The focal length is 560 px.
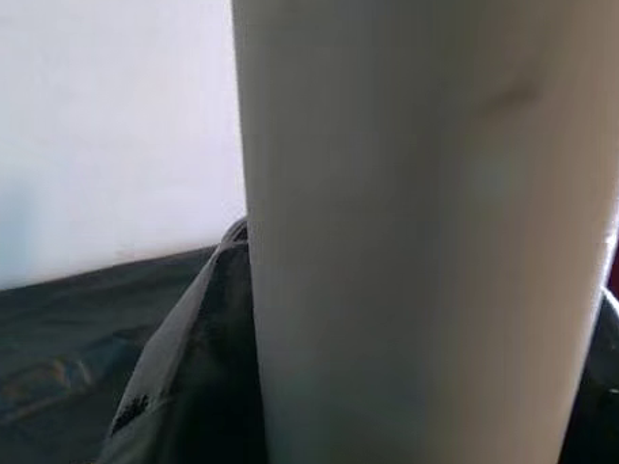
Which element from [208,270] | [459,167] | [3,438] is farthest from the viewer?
[3,438]

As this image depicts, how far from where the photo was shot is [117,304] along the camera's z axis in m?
0.497

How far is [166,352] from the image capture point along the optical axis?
64mm

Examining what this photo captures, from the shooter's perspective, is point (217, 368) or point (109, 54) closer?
point (217, 368)

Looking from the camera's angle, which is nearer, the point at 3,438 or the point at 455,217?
the point at 455,217

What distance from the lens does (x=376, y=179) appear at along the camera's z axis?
0.052 meters

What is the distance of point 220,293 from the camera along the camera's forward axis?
70mm

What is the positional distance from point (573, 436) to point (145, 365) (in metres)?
0.048

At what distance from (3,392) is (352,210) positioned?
0.436 metres

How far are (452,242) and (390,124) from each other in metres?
0.013

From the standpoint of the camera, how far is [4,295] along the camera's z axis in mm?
444

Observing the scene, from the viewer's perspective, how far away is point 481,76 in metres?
0.046

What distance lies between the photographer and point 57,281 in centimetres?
46.9

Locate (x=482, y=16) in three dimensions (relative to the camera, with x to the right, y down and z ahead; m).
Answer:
(0.014, -0.018, 0.044)

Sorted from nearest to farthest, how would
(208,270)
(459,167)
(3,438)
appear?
1. (459,167)
2. (208,270)
3. (3,438)

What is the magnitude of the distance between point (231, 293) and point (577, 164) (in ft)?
0.138

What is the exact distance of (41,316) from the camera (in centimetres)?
45.5

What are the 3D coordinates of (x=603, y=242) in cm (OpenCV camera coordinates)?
(3.1, 0.1, 5.8)

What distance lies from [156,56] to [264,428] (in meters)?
0.431

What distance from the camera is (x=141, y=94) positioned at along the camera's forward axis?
17.71 inches

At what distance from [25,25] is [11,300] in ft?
0.682

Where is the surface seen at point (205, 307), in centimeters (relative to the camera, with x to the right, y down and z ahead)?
(-1.2, 0.9, 6.7)

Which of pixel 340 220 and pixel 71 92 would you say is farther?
pixel 71 92
